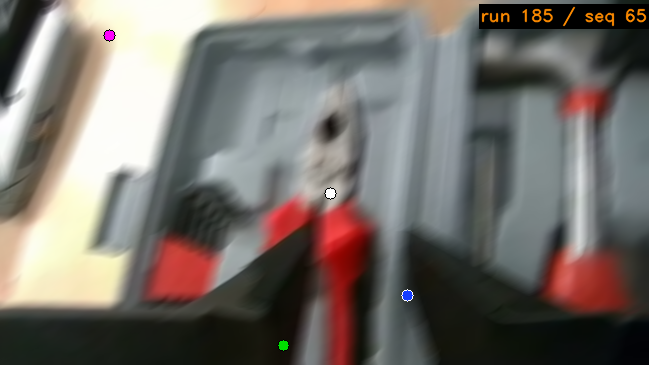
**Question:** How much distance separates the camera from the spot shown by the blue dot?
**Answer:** 11.5 cm

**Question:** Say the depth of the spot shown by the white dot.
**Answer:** 13.6 cm

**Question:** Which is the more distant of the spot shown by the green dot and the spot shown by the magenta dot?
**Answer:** the spot shown by the magenta dot

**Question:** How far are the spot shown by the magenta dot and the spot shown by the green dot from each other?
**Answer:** 26.1 cm

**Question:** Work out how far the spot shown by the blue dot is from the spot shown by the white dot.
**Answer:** 4.9 cm

